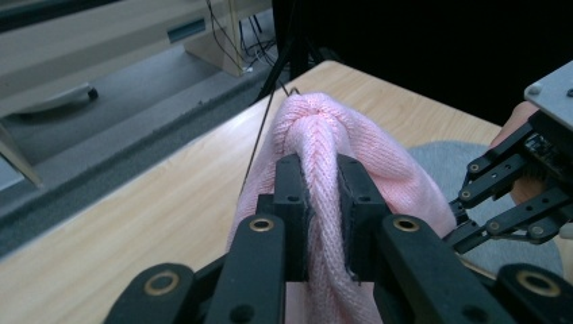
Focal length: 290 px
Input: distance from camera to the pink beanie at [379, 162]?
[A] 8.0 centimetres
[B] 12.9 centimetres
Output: B
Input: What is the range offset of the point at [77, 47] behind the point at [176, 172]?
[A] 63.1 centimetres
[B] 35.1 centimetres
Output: A
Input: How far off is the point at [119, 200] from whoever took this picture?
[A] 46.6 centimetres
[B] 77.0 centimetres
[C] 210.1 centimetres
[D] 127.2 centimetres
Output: A
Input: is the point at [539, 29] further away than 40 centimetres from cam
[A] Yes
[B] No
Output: A
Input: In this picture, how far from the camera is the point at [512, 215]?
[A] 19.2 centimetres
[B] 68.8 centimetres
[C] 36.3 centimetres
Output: A
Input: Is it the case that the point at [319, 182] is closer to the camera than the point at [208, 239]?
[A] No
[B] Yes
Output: B
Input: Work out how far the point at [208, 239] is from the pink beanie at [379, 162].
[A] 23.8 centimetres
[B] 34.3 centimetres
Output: B
